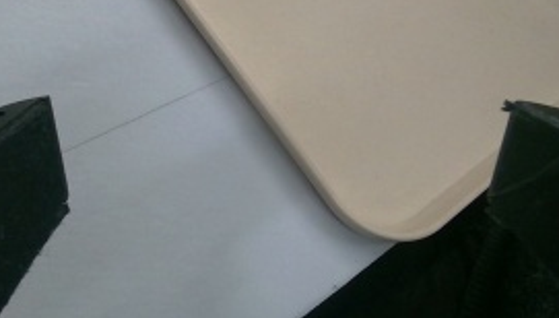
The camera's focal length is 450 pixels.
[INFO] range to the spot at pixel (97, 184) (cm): 17.4
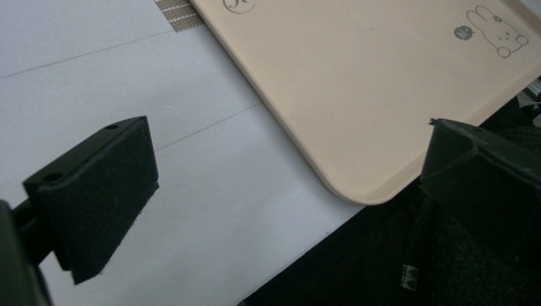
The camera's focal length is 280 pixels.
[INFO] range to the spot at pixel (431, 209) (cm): 25.2
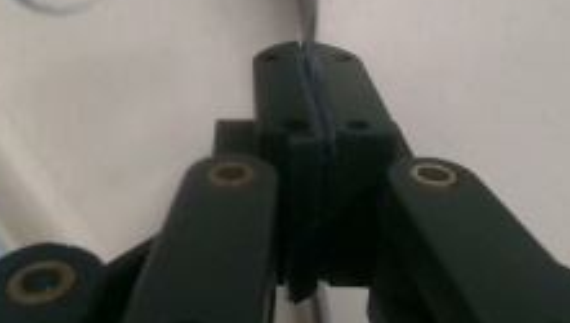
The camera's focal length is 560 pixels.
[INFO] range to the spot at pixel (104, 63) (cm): 12.1
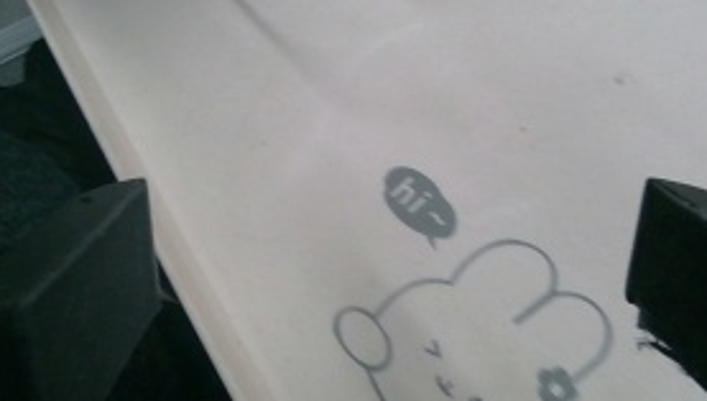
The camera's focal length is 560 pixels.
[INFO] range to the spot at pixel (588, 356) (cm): 17.0
